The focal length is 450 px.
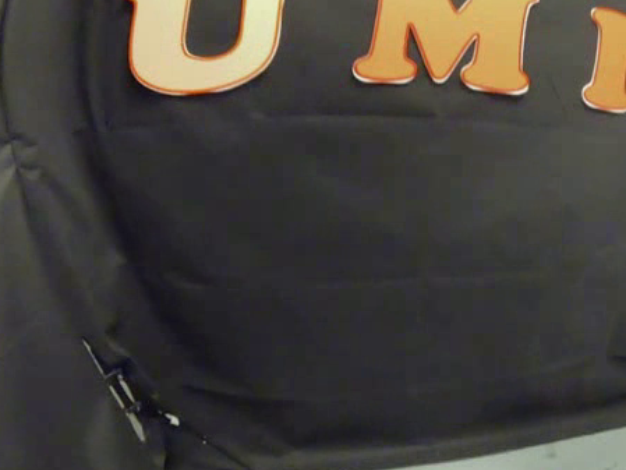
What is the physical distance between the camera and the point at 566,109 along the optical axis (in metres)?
0.724

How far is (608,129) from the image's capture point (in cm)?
73.2

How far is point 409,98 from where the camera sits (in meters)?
0.728

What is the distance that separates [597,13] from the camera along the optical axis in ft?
2.165

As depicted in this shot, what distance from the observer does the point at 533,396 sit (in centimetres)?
94.4

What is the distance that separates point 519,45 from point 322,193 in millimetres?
473

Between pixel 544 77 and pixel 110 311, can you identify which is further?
pixel 110 311

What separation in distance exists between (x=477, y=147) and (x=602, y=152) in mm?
278

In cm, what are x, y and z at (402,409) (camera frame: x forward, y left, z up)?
(97.0, -20.0, -47.0)

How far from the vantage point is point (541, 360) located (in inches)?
35.53

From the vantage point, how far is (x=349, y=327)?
35.05 inches

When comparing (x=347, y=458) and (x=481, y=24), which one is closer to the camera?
(x=481, y=24)

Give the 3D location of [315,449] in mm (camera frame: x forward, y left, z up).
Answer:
(1041, 19, -625)

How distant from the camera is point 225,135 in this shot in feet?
2.527

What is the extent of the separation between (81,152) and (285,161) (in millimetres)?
425

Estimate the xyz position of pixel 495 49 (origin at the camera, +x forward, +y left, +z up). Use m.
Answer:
(0.695, -0.297, 0.394)

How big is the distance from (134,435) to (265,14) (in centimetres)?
98.3

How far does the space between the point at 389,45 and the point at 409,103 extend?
0.412ft

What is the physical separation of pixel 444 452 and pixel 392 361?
0.401 metres

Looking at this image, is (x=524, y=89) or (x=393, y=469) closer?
(x=524, y=89)

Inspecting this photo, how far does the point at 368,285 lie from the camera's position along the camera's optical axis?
2.793 feet
